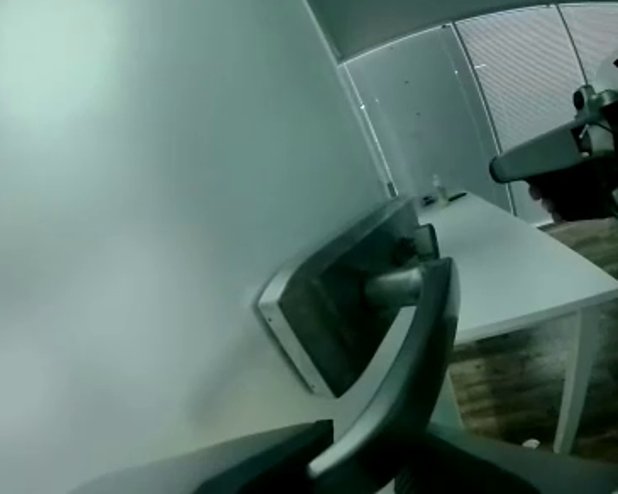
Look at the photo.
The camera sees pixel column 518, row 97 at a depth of 171 cm.
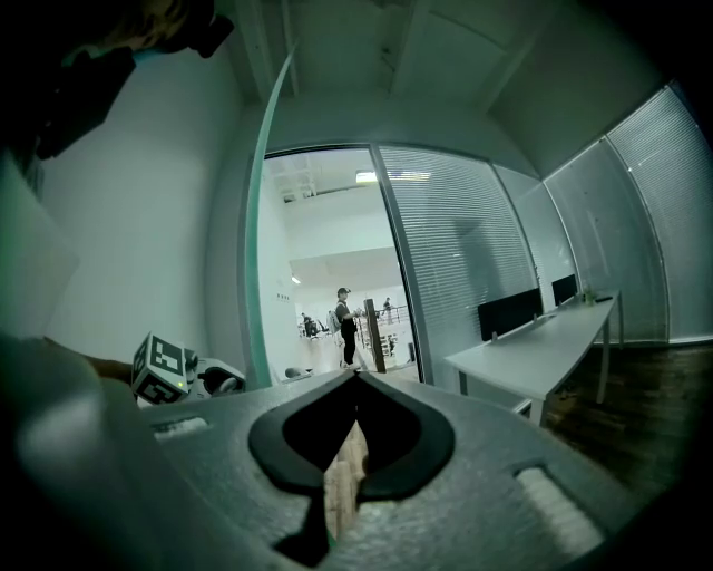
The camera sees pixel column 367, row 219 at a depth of 267 cm.
